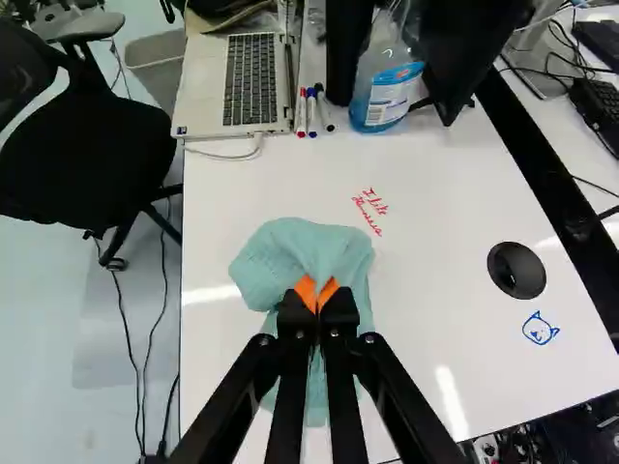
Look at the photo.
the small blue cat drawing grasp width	4.1 cm
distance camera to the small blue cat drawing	32.0 cm
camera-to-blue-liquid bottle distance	36.1 cm
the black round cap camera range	35.0 cm
